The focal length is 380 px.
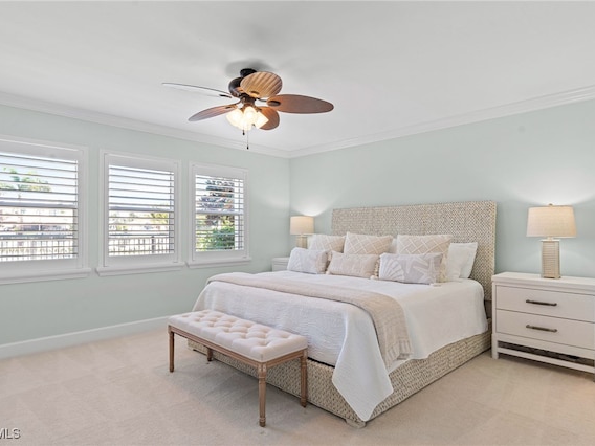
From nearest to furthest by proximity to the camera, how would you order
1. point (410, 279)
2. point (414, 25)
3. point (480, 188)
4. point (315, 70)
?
point (414, 25)
point (315, 70)
point (410, 279)
point (480, 188)

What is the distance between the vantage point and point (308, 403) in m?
2.55

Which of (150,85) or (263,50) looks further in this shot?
(150,85)

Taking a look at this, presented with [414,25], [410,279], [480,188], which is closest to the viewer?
[414,25]

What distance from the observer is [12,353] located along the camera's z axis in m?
3.38

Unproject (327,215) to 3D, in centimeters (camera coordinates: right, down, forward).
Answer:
(43, -12, 553)

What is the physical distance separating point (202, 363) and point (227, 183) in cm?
264

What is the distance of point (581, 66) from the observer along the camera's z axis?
115 inches

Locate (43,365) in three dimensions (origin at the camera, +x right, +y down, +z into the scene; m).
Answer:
(-2.21, 1.24, 3.18)

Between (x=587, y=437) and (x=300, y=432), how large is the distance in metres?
1.63

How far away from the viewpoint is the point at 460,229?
160 inches

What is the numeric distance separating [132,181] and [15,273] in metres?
1.46

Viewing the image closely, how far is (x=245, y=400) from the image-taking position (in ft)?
8.57

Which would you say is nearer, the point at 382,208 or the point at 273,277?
the point at 273,277

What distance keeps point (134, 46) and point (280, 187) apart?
360cm

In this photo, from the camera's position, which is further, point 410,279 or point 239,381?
point 410,279

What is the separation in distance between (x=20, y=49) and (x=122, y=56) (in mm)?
664

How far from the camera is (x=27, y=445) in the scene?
203 centimetres

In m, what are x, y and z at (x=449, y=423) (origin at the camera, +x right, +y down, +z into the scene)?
(0.93, 1.22, 2.33)

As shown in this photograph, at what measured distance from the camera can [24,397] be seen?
102 inches

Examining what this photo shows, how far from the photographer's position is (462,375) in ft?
10.1

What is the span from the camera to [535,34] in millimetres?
2407

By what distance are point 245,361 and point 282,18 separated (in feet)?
6.81
